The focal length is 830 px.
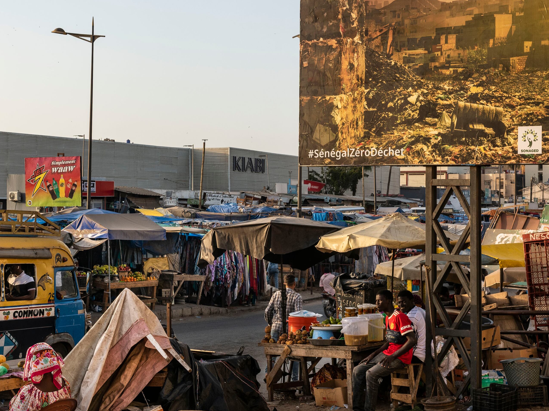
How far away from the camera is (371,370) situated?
11450mm

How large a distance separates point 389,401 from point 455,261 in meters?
2.32

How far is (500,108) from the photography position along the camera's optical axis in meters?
11.3

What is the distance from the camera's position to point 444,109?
457 inches

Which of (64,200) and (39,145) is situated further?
(39,145)

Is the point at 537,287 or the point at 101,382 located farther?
the point at 537,287

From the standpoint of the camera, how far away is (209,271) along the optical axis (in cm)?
2770

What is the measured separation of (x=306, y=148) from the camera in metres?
12.6

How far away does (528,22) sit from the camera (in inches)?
433

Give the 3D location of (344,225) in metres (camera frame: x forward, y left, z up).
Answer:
(23.09, -1.90, -0.53)

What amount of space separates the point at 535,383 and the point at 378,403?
2.18 m

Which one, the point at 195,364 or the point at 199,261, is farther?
the point at 199,261

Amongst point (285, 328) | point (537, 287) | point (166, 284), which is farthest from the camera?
point (166, 284)

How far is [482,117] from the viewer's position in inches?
448

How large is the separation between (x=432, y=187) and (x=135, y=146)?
54.6m

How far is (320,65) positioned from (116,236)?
37.6 ft

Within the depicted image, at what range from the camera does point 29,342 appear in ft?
40.5

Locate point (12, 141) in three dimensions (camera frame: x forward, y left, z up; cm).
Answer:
(5624, 1816, 446)

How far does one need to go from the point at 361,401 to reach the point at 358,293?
6.52 m

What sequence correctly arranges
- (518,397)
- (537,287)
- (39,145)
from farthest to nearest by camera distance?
(39,145)
(537,287)
(518,397)

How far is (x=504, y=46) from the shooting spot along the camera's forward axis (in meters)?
11.2

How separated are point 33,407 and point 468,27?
24.3ft

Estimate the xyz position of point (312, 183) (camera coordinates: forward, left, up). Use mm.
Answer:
(69330, -3055, 1841)
